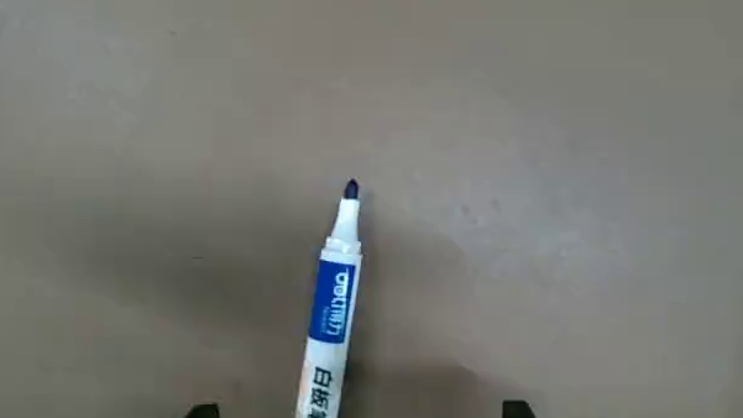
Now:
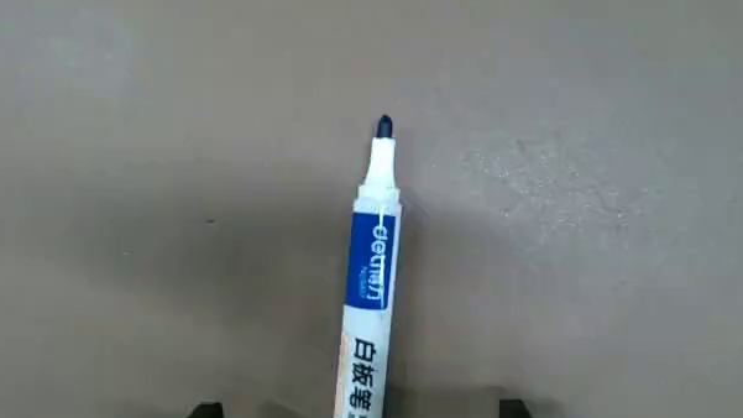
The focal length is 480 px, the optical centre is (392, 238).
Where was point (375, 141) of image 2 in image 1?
[342, 201]
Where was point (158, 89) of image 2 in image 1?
[159, 141]
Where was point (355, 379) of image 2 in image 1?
[313, 401]
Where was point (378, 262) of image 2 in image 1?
[339, 303]
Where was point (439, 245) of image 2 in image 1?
[392, 290]
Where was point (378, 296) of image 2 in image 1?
[337, 332]
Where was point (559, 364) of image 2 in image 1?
[487, 396]
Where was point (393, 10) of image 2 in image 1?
[366, 91]
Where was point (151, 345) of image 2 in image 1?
[135, 363]
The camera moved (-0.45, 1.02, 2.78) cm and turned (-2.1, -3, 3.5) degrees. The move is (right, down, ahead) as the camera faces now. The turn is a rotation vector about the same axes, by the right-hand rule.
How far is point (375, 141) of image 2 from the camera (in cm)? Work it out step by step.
Match in image 1: (342, 201)
Lens distortion: small
Corrected for the turn = (342, 201) rotated by (2.1, 3, -3.5) degrees = (364, 186)
Disparity in y = 186 − 141 = 45 px
Pixels from centre = 186 − 238 = -52 px
Depth = (focal length × move down − pixels from centre × move ahead) / disparity = (480 × 1.02 − (-52) × 2.78) / 45 = (489.6 − (-144.56)) / 45 = 634.16 / 45 = 14.1 cm
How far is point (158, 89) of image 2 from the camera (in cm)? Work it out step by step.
Match in image 1: (159, 141)
Lens distortion: small
Corrected for the turn = (159, 141) rotated by (2.1, 3, -3.5) degrees = (182, 139)
Disparity in y = 139 − 89 = 50 px
Pixels from centre = 139 − 238 = -99 px
Depth = (focal length × move down − pixels from centre × move ahead) / disparity = (480 × 1.02 − (-99) × 2.78) / 50 = (489.6 − (-275.22)) / 50 = 764.82 / 50 = 15.3 cm
